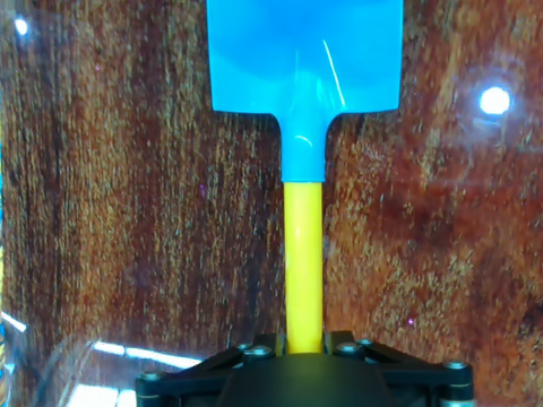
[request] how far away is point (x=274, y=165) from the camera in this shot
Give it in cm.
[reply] 30.0 centimeters
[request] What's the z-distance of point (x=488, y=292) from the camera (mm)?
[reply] 313 millimeters
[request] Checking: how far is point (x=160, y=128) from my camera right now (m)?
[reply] 0.299 meters
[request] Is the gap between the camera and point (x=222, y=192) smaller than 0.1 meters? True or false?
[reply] false
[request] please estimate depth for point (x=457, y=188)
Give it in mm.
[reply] 295 millimeters
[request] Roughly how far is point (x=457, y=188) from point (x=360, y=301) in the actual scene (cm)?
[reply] 9.3 centimeters
